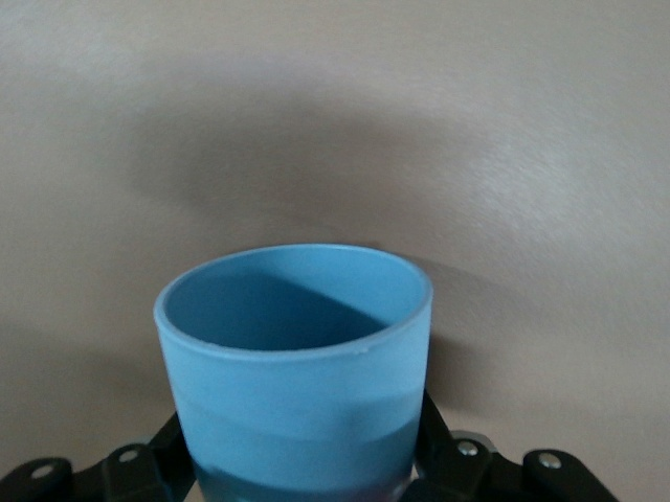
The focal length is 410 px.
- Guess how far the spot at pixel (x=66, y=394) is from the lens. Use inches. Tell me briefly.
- The spot at pixel (x=66, y=394) is at a depth of 7.1in.
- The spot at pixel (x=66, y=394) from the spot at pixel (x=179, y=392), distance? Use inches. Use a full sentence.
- From the spot at pixel (x=66, y=394) to the spot at pixel (x=179, y=392) it is 4.5in.
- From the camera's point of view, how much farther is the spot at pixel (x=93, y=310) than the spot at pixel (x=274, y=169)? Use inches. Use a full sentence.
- How much farther the spot at pixel (x=93, y=310) is than the spot at pixel (x=274, y=169) from the camera: 0.9in.
